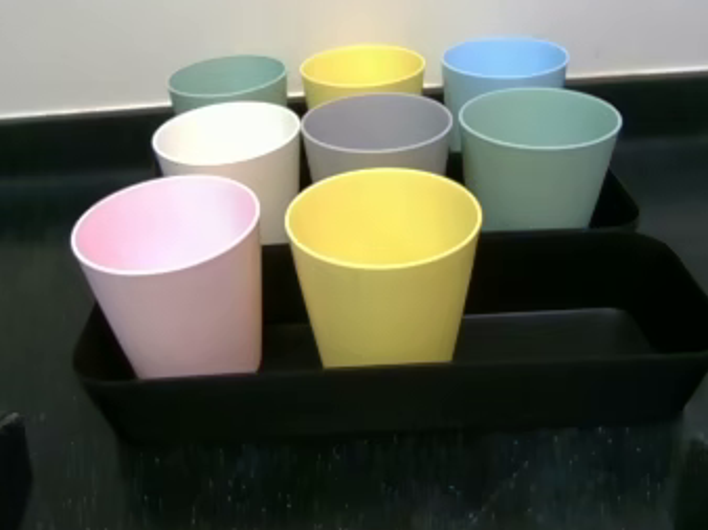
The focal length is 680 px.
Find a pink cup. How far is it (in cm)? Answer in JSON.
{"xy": [166, 241], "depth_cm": 31.3}
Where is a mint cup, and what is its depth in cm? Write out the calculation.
Location: (556, 160)
Edge pixels: (463, 159), (608, 159)
Apparent size = 608 − 463 = 145 px
True size ≈ 6.8 cm
Distance = focal length × true size / apparent size = 680 × 6.8 / 145 = 31.9 cm
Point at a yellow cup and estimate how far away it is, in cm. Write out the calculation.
Location: (384, 221)
Edge pixels: (380, 168), (390, 363)
Apparent size = √((390 − 380)² + (363 − 168)²) = 195 px
True size ≈ 8.5 cm
Distance = focal length × true size / apparent size = 680 × 8.5 / 195 = 29.6 cm
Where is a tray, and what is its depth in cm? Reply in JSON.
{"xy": [593, 325], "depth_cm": 33.4}
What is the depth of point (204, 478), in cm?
27.9
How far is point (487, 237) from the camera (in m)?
0.327
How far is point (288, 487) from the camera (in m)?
0.271
